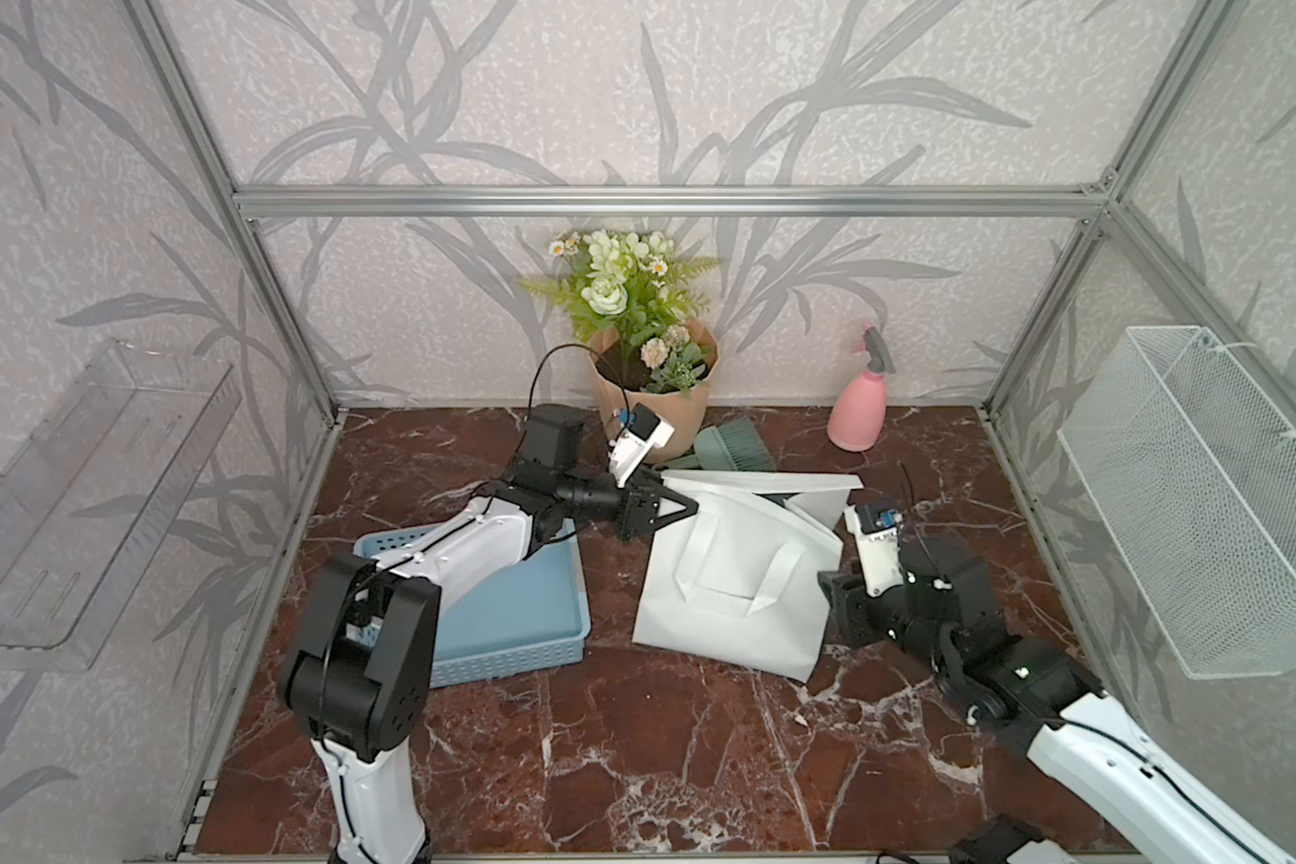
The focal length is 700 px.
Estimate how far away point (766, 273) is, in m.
1.086
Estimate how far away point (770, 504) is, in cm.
79.9
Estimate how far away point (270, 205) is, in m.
0.956
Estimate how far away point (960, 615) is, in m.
0.570
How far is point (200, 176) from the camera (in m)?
0.909
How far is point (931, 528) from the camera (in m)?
1.071
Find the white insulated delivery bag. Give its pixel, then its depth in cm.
(736, 578), 86.7 cm
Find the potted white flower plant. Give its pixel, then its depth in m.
(635, 297), 0.943 m
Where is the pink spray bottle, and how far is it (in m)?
(857, 423), 1.146 m
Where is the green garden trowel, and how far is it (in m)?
(737, 444), 1.160 m
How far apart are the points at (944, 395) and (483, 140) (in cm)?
89.6
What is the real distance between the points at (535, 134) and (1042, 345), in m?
0.855
